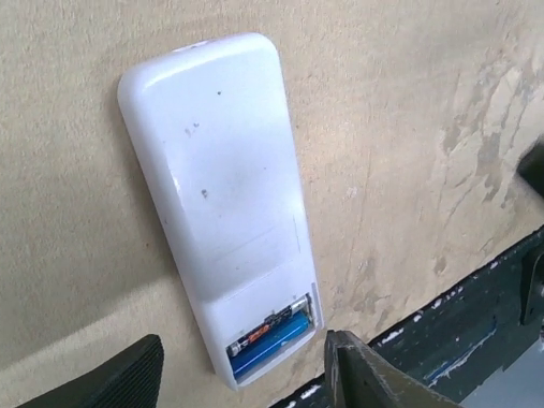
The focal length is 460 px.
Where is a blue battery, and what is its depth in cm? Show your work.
Location: (255, 353)
Edge pixels: (233, 369), (307, 316)
Apparent size = √((307 - 233)² + (369 - 316)²) = 91 px
Physical size ≈ 4.1 cm
Depth = focal length · physical size / apparent size = 460 · 4.1 / 91 = 20.7 cm
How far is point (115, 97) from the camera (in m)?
0.139
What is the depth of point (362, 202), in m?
0.227
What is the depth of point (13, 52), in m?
0.120
